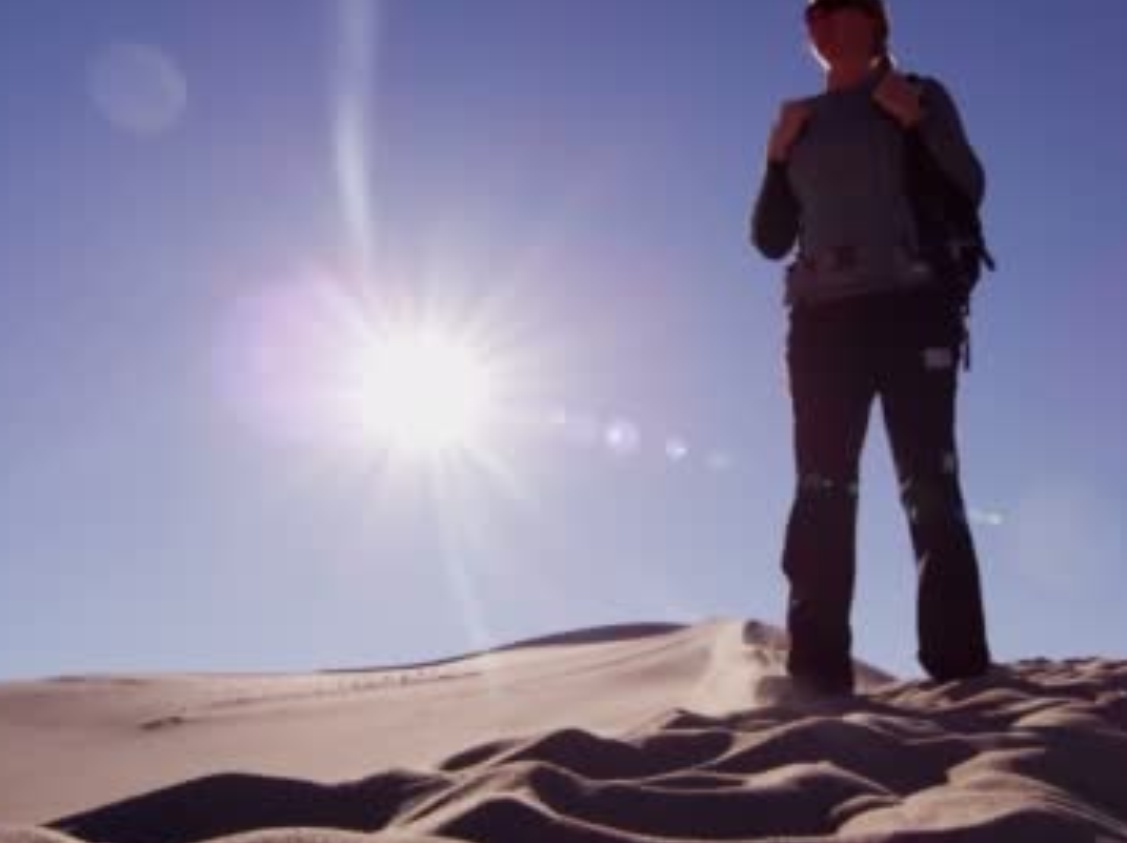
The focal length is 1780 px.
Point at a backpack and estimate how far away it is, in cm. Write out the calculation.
Location: (945, 225)
Edge pixels: (907, 77), (970, 367)
Size in pixels = sqrt((970 - 907)^2 + (367 - 77)^2) = 297 px
Actual size ≈ 71.6 cm
Distance = focal length * actual size / size in pixels = 1780 * 71.6 / 297 = 429.1 cm
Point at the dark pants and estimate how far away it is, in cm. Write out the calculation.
Location: (923, 472)
Edge pixels: (850, 686), (869, 298)
Size in pixels = sqrt((869 - 850)^2 + (686 - 298)^2) = 388 px
Actual size ≈ 91.7 cm
Distance = focal length * actual size / size in pixels = 1780 * 91.7 / 388 = 420.7 cm
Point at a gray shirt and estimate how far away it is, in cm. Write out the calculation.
Location: (857, 194)
Edge pixels: (787, 295), (939, 83)
Size in pixels = sqrt((939 - 787)^2 + (295 - 83)^2) = 261 px
Actual size ≈ 62.2 cm
Distance = focal length * actual size / size in pixels = 1780 * 62.2 / 261 = 424.2 cm
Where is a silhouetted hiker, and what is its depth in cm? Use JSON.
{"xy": [866, 336], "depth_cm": 426.8}
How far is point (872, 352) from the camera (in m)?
4.26
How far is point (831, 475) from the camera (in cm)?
425.0
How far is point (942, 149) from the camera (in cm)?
420.0
